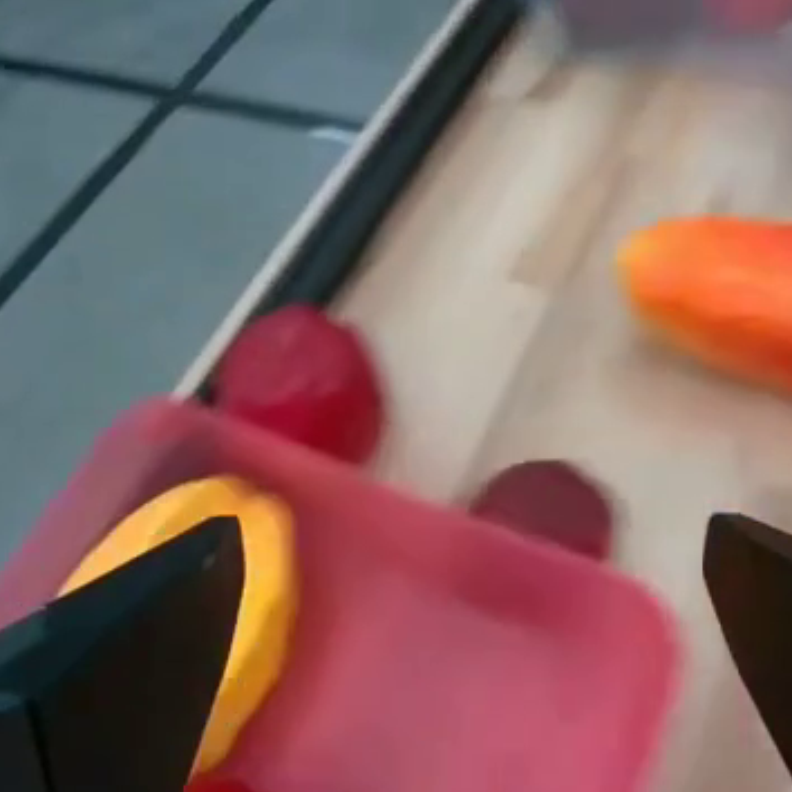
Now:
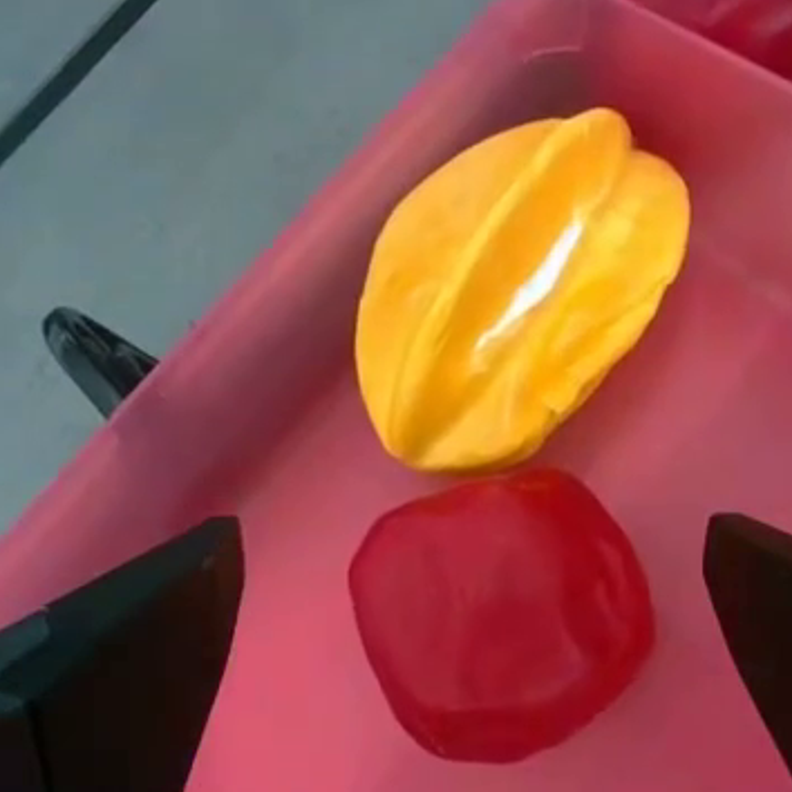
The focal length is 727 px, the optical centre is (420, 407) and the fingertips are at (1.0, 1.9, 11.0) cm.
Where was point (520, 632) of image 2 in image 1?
out of view
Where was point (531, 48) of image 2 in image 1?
[161, 440]
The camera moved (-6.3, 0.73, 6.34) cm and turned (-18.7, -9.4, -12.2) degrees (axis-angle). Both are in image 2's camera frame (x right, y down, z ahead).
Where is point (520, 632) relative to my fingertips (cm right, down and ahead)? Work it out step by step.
Same point in image 1: out of view, so can't triangulate
Depth by eye ≈ 13.7 cm
Right of the camera = (x − centre x) × depth ÷ focal length = (520 − 420) × 13.7 ÷ 727 = 1.9 cm
Down from the camera = (y − centre y) × depth ÷ focal length = (632 − 407) × 13.7 ÷ 727 = 4.2 cm
Offset = (right, down, depth) − fingertips = (1.9, 4.2, 13.7) − (1.0, 1.9, 11.0) = (0.9, 2.3, 2.7) cm
Is that point where the fingertips would close? no
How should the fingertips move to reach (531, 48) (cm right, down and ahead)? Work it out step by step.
Same point in image 1: (161, 440)
Lens distortion: small
Corrected for the turn = (161, 440) rotated by (18.7, 9.4, 12.2) degrees = (304, 158)
Parallax in x = 304 − 531 = -227 px
Pixels from centre = 304 − 420 = -116 px
Depth = (focal length × move right − pixels from centre × move ahead) ÷ parallax = (727 × (-6.3) − (-116) × 6.34) ÷ (-227) = (-4580.1 − (-735.44)) ÷ (-227) = -3844.66 ÷ (-227) = 16.9 cm
Right of the camera = (x − centre x) × depth ÷ focal length = (531 − 420) × 16.9 ÷ 727 = 2.6 cm
Down from the camera = (y − centre y) × depth ÷ focal length = (48 − 407) × 16.9 ÷ 727 = -8.3 cm
Offset = (right, down, depth) − fingertips = (2.6, -8.3, 16.9) − (1.0, 1.9, 11.0) = (1.6, -10.2, 5.9) cm
Is that point where the fingertips would close? no
